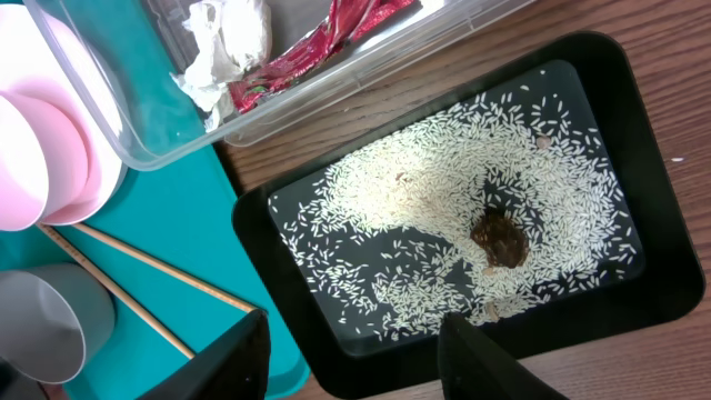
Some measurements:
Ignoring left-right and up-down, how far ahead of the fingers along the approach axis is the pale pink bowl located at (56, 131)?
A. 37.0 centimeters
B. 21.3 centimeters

B. 21.3 centimeters

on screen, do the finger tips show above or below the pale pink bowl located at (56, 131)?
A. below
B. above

A. below

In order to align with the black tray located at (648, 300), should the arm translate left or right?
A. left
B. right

B. right

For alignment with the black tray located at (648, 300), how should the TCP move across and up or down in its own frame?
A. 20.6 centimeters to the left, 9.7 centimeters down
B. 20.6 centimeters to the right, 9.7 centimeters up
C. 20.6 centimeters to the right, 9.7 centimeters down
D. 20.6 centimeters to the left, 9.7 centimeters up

C. 20.6 centimeters to the right, 9.7 centimeters down

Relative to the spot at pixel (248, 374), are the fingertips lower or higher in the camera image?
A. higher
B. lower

A. higher

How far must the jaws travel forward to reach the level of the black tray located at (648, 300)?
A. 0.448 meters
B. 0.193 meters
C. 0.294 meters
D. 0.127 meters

D. 0.127 meters

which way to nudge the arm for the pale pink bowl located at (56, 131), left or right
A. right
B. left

B. left

